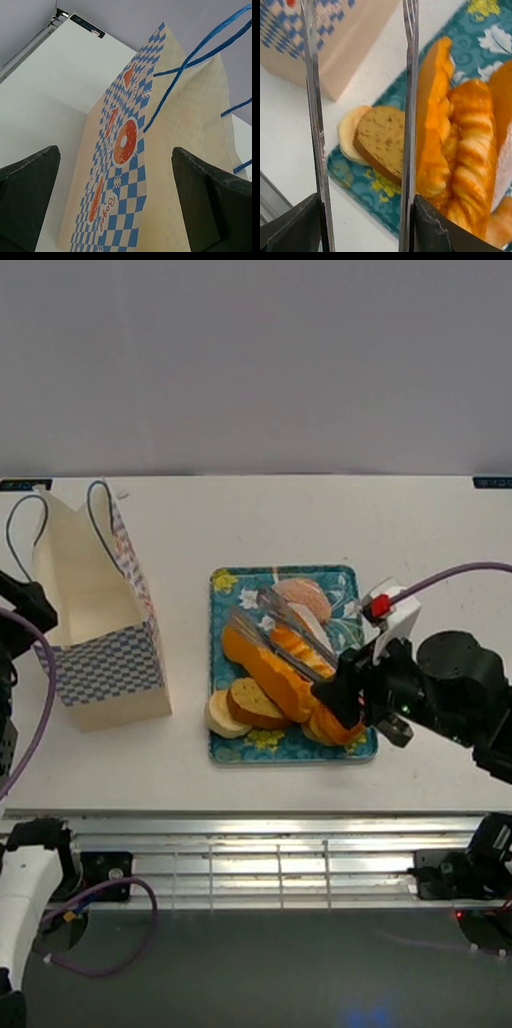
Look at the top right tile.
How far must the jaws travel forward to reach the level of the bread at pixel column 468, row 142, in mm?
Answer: roughly 134 mm
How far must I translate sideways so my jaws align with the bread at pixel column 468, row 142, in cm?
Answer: 9.9 cm right
